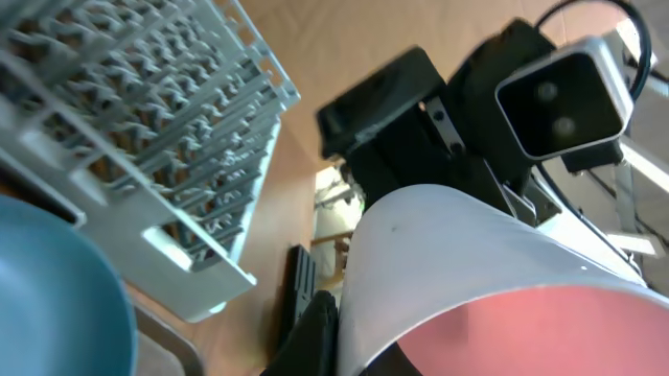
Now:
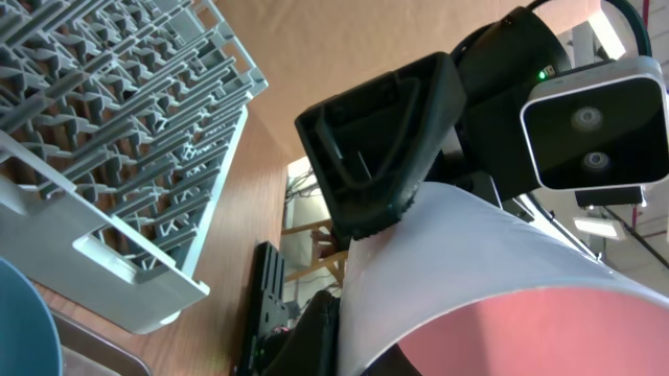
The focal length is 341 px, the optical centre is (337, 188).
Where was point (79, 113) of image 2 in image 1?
[141, 121]
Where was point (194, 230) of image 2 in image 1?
[242, 226]
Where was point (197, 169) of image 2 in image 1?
[237, 174]
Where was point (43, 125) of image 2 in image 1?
[111, 132]
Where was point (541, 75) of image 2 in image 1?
hidden
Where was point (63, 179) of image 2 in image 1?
[140, 174]
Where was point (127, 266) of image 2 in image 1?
[185, 256]
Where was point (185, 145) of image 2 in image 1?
[226, 152]
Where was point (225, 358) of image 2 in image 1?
[262, 352]
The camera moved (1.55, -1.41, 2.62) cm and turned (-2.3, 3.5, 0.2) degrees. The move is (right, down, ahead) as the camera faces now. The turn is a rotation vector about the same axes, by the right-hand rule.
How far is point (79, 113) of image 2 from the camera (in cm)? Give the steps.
In image 1: (141, 121)
Lens distortion: small
Corrected for the turn = (141, 121) rotated by (2.3, -3.5, -0.2) degrees = (110, 105)
Parallax in x = 110 - 79 = 31 px
Pixels from centre = 110 - 337 = -227 px
Depth = (focal length * move right - pixels from centre * move ahead) / parallax = (341 * 1.55 - (-227) * 2.62) / 31 = (528.55 - (-594.74)) / 31 = 1123.29 / 31 = 36.2 cm
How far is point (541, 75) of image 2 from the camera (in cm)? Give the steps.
In image 1: hidden, so can't triangulate
Depth ≈ 18.2 cm
